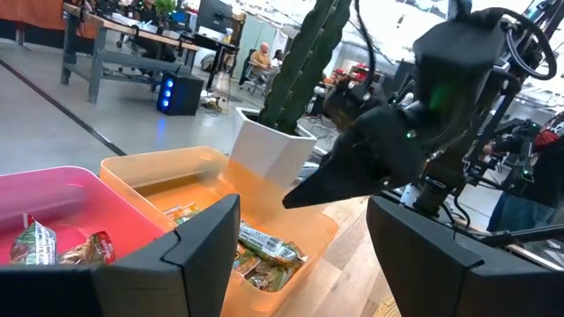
### Gripper tips nearest to the orange bin at <165, 180> or the snack bag at <33, 246>?
the snack bag

